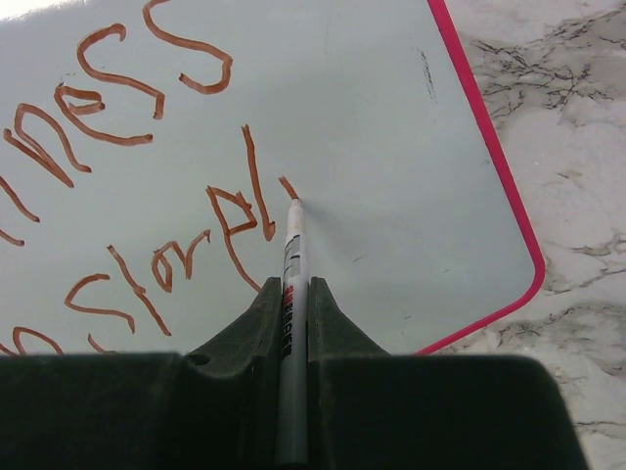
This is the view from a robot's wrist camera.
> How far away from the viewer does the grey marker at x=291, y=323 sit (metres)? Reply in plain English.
Seen from the camera, the grey marker at x=291, y=323 lies at a depth of 0.108 metres.
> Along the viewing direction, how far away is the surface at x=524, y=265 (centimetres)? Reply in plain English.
Looking through the camera, the surface at x=524, y=265 is about 22.3 centimetres away.
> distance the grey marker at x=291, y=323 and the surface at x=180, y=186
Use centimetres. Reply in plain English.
The vector from the grey marker at x=291, y=323 to the surface at x=180, y=186 has a length of 10.7 centimetres.
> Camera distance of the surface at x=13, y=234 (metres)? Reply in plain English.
The distance between the lens and the surface at x=13, y=234 is 0.187 metres.
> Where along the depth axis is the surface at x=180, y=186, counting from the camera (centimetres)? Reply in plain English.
Along the camera's viewing axis, the surface at x=180, y=186 is 18.3 centimetres out.
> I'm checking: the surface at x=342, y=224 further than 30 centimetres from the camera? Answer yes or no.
no
